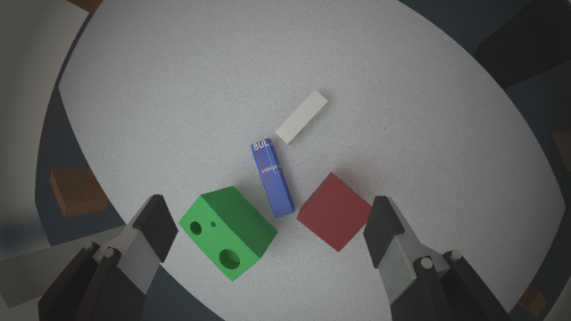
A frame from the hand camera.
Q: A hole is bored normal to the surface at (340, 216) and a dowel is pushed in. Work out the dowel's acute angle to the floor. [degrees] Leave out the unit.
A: 90
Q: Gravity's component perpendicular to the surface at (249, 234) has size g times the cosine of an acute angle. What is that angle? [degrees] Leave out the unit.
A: 90
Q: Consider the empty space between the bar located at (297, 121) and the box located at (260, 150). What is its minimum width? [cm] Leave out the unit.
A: 1
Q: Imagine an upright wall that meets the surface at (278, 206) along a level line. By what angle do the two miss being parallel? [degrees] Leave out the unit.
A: 90
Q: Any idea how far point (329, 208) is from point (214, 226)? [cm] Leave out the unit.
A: 10
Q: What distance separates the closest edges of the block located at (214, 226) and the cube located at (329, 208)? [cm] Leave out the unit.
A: 4
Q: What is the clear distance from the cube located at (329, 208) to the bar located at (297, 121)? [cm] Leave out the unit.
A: 5
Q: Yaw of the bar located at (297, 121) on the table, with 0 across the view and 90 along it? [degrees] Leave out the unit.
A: 46
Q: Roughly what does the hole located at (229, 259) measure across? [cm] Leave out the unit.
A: 2
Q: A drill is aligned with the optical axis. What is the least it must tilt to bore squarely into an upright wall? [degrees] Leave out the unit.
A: 80
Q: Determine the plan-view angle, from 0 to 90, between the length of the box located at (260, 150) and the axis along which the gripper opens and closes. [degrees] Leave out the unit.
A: 71
